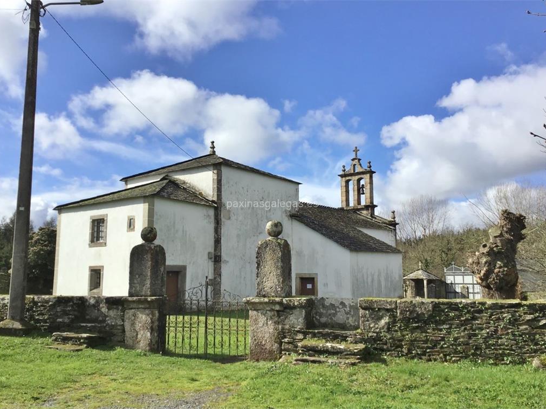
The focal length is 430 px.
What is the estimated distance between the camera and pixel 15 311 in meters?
9.96

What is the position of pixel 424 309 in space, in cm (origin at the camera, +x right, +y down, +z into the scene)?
(253, 175, 712)

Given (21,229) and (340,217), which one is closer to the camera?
(21,229)

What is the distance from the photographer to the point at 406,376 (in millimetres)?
6225

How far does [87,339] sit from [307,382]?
17.3 feet

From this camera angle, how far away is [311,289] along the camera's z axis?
2336cm

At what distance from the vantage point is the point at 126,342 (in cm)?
900

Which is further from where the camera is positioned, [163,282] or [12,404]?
[163,282]

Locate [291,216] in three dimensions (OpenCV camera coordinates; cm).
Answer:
(103, 71, 2435)

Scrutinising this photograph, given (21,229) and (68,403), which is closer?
(68,403)

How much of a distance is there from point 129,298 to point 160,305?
26.4 inches

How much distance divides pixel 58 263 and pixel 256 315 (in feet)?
51.1

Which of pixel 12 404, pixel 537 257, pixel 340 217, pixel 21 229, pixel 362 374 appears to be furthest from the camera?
pixel 340 217

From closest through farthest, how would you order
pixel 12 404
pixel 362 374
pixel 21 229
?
pixel 12 404 < pixel 362 374 < pixel 21 229

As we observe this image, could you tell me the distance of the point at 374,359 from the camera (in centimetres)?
714

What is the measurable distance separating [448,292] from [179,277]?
23.3 meters

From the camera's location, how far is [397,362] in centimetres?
692

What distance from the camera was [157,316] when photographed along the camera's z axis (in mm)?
8801

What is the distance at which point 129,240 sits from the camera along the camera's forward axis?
705 inches

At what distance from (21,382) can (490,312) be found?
7.38 m

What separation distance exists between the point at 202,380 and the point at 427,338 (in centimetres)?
376

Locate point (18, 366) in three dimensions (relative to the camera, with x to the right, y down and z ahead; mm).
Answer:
(-4510, 2864, 7513)

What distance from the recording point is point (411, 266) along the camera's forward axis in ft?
140
